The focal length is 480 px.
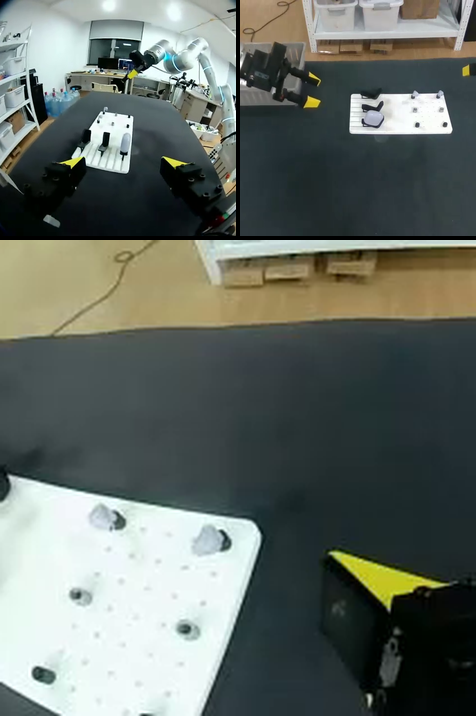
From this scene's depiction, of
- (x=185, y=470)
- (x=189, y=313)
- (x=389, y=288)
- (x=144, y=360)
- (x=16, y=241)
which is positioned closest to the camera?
(x=185, y=470)

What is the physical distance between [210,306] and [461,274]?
94.4 cm

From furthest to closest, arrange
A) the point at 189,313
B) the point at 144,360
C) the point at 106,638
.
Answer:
the point at 189,313 → the point at 144,360 → the point at 106,638

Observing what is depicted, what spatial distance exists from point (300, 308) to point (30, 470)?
1.36 meters

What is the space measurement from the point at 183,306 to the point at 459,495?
1.66 metres

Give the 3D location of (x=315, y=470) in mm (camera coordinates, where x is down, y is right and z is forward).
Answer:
(-4, 52, 318)

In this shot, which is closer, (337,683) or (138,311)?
(337,683)

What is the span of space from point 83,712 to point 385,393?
0.30 metres

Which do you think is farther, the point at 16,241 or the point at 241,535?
the point at 16,241

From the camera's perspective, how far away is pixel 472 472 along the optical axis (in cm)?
28.3

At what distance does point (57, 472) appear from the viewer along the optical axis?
0.38 meters

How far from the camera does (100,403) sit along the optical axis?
1.357 ft

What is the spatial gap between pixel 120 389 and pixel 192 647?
248 mm

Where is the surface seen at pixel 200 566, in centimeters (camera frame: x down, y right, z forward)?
(5.6, -2.2, 29.7)

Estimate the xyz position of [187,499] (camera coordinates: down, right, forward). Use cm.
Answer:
(1.5, -3.5, 33.3)

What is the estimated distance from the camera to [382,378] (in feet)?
1.12

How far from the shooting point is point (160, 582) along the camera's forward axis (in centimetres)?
29.7

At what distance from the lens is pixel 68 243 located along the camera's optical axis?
94.59 inches

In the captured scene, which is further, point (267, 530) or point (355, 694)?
point (267, 530)

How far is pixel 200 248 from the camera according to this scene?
162.9 centimetres

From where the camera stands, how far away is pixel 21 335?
1.99 m

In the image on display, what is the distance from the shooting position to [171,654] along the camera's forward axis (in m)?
0.27

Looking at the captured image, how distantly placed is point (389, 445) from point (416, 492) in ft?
0.13
